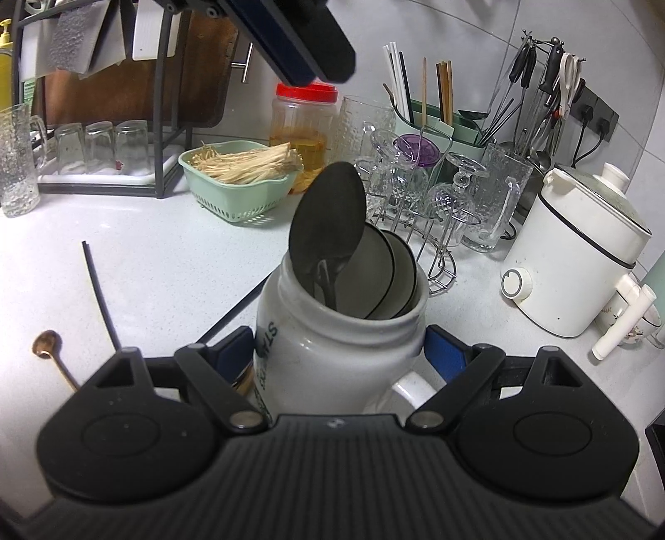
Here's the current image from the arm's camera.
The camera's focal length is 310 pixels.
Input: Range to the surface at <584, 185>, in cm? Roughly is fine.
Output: 24 centimetres
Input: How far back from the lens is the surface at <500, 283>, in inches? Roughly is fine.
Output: 15 inches
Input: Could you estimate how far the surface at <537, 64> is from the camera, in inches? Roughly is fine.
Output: 15 inches
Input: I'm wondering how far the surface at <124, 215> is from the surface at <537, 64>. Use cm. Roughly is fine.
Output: 70 centimetres
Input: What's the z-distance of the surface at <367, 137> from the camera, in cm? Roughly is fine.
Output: 40 centimetres
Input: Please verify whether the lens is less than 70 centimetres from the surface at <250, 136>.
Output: Yes
